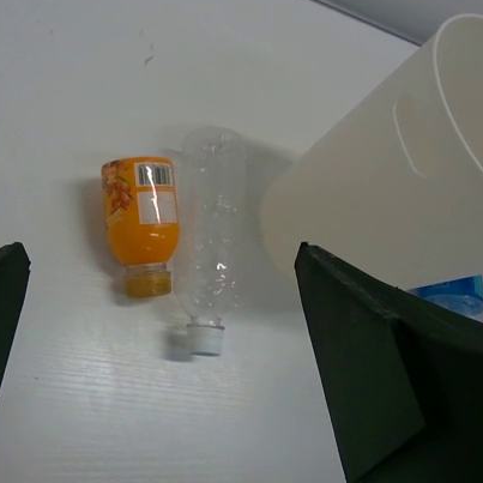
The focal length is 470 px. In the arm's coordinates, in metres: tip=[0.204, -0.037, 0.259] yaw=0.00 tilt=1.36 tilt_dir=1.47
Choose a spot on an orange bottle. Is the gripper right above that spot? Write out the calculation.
Orange bottle: at (138, 183)
Spot straight below the gripper: (41, 359)
Error right in the image ≈ 0.051 m
Error up in the image ≈ 0.129 m
Image right, in the arm's axes = (cos(yaw), sin(yaw)) = (cos(0.00), sin(0.00)) = (1.000, 0.000)
Image up, in the arm's axes = (-sin(yaw), cos(yaw)) = (0.000, 1.000)
Move = error right × image right + error up × image up = 0.051 × (1.000, 0.000) + 0.129 × (0.000, 1.000) = (0.051, 0.129) m
New position = tip + move = (0.204, -0.037) + (0.051, 0.129) = (0.255, 0.092) m
Length of the move = √(0.051² + 0.129²) = 0.139 m
Lined up (within 0.02 m)? 0.139 ≥ 0.02, so no
